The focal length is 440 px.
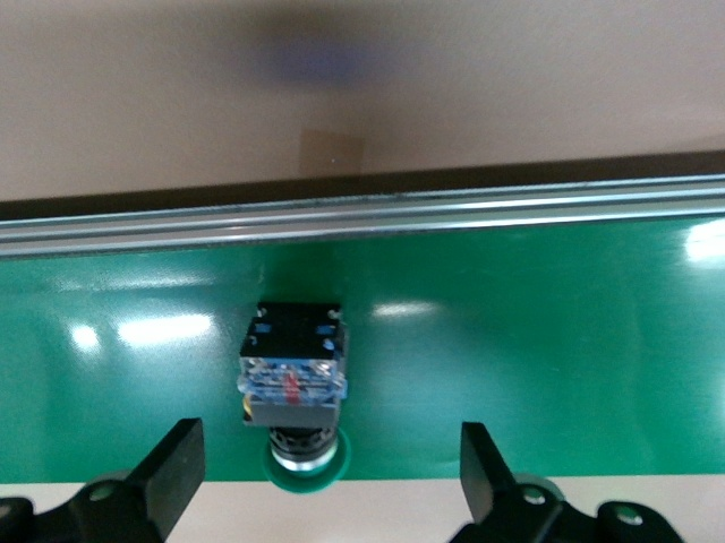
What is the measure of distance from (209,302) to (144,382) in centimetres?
5.8

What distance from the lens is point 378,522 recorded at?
40.7cm

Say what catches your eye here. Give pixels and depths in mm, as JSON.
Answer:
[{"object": "green-capped button", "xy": [292, 385], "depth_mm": 162}]

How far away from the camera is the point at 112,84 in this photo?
0.614 ft

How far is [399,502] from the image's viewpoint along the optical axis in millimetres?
385

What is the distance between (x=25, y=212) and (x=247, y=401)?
0.539ft

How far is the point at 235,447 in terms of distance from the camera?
21.7cm

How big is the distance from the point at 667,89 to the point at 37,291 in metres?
0.272

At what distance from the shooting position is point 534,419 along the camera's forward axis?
0.198 m

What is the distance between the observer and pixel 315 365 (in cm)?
15.7

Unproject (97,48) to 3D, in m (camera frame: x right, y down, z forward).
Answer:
(-0.110, -0.093, 0.179)

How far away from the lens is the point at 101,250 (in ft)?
0.501

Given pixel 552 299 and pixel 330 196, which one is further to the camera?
pixel 330 196

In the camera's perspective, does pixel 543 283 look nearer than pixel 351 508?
Yes

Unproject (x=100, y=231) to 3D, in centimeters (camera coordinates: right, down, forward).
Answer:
(-9.9, -1.6, 16.3)

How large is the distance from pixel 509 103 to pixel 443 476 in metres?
0.180

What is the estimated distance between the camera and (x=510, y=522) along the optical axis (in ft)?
0.312

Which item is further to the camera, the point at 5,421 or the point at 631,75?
the point at 5,421
